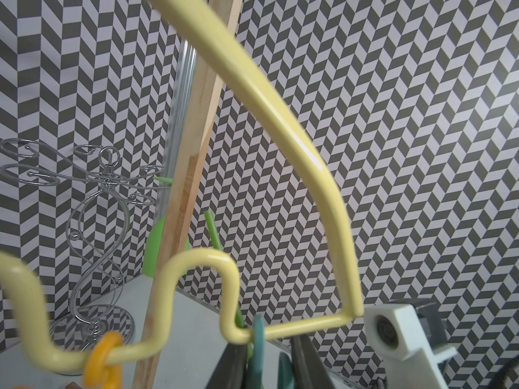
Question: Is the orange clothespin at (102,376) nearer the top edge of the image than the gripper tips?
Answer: No.

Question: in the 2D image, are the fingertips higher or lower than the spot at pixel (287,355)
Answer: The fingertips are higher in the 2D image.

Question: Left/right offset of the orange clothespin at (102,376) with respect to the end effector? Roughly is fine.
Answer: Around 2 inches left.

